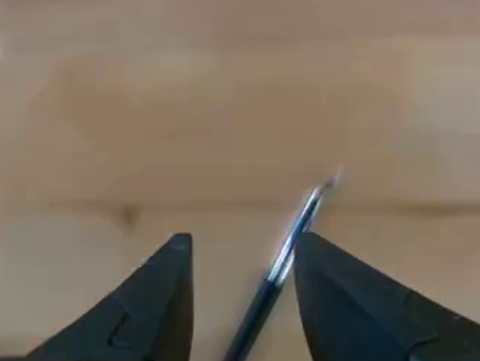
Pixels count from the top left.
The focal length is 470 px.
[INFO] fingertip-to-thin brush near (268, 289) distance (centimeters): 5.4
